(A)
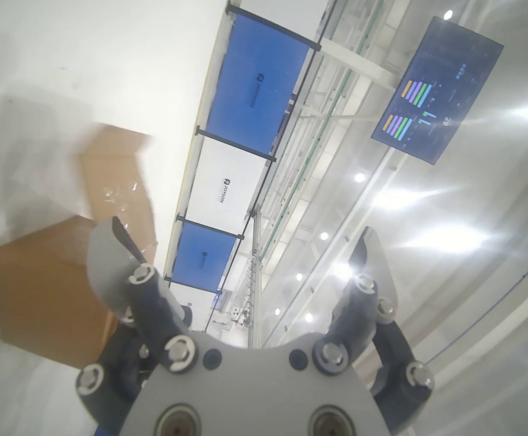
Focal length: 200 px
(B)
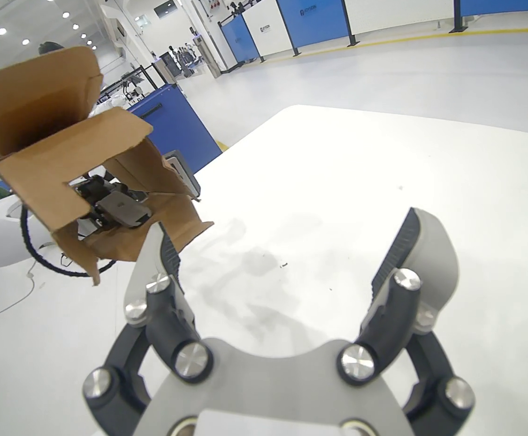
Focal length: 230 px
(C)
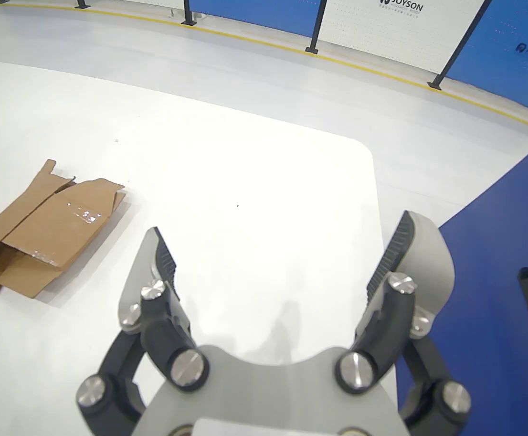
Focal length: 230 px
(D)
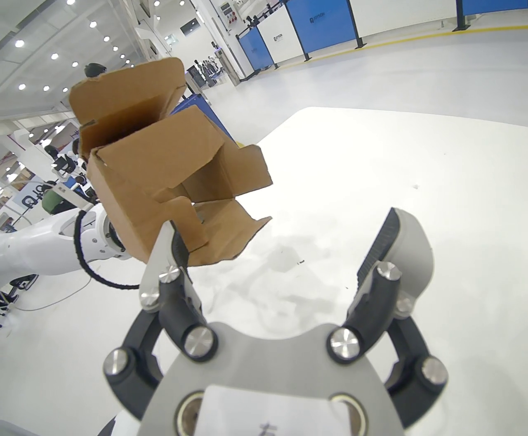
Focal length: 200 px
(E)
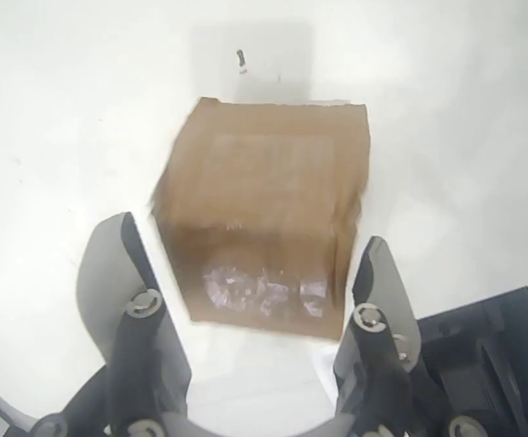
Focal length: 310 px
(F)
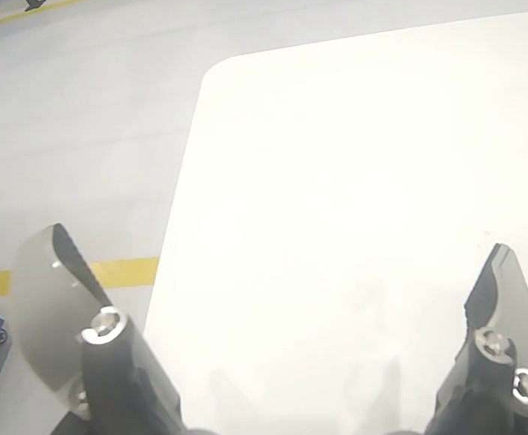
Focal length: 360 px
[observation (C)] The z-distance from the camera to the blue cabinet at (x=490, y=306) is 0.7 feet.
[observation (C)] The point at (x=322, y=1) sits 7.0 feet from the camera.
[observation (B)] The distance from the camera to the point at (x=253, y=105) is 10.4 feet.
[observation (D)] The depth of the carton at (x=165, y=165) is 0.5 feet.
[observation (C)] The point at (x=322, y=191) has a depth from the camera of 1.3 feet.
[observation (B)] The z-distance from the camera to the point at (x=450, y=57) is 5.8 feet.
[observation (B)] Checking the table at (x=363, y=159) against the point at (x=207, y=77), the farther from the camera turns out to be the point at (x=207, y=77).
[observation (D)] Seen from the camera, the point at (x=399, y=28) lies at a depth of 8.4 feet.
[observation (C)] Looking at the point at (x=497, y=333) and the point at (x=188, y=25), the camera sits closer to the point at (x=497, y=333).
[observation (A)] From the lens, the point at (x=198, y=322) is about 14.8 feet away.
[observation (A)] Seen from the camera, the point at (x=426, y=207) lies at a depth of 13.3 feet.
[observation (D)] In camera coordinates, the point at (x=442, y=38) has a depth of 6.5 feet.
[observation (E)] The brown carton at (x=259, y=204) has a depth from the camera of 0.3 feet.
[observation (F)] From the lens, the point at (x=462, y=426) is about 0.2 feet away.
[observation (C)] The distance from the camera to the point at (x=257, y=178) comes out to 1.3 feet.
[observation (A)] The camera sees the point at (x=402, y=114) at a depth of 9.4 feet.
